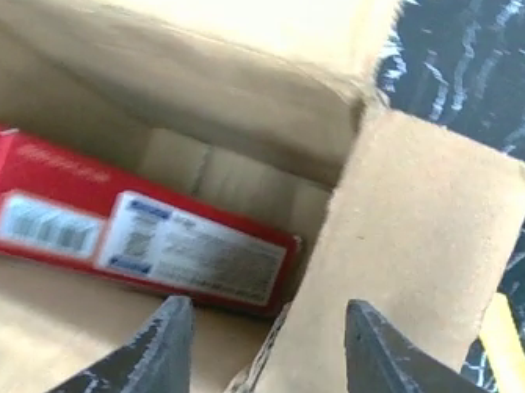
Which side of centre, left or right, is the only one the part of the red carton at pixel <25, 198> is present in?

left

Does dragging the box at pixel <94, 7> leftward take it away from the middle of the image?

yes

